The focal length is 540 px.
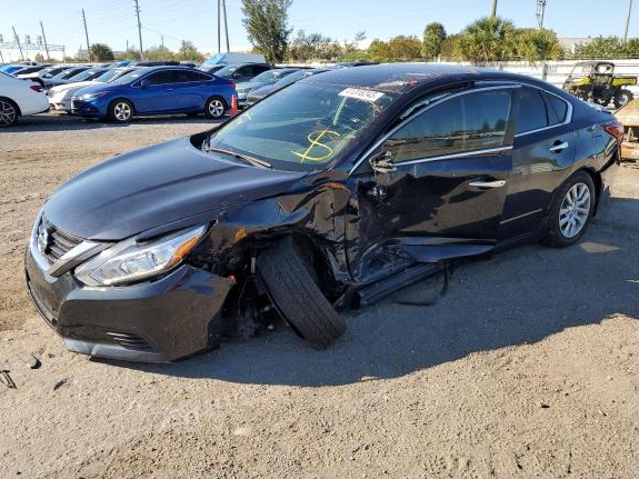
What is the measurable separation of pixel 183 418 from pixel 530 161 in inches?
125

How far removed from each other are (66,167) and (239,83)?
36.1 feet

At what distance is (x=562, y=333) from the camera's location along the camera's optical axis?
3508 millimetres

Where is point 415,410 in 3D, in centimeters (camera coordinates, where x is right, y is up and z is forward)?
(48, -86, 276)

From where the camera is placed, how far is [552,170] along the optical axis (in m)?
4.46

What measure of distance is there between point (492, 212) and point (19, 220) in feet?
15.0

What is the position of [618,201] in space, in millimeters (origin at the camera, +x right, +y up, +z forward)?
(3608, 457, 6554)

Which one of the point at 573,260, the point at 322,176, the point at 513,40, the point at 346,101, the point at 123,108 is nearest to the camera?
the point at 322,176

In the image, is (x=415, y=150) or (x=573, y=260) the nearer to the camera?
(x=415, y=150)

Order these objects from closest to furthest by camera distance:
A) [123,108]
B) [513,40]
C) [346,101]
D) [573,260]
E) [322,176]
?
[322,176]
[346,101]
[573,260]
[123,108]
[513,40]

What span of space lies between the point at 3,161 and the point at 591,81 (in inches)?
647

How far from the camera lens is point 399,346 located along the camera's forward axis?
10.9 ft

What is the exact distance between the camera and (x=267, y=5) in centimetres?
5313

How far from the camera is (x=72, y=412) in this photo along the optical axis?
2.69 metres

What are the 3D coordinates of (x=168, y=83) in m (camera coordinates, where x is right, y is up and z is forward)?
(-4.20, 4.33, 15.01)

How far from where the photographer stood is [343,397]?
2.85 meters

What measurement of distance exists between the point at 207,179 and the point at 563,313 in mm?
2567

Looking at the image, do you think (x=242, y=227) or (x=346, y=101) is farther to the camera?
(x=346, y=101)

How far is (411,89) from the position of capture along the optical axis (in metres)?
3.66

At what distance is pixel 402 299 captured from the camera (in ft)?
12.8

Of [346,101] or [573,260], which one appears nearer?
[346,101]

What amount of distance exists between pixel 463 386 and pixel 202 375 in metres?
1.43

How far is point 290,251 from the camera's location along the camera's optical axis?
120 inches
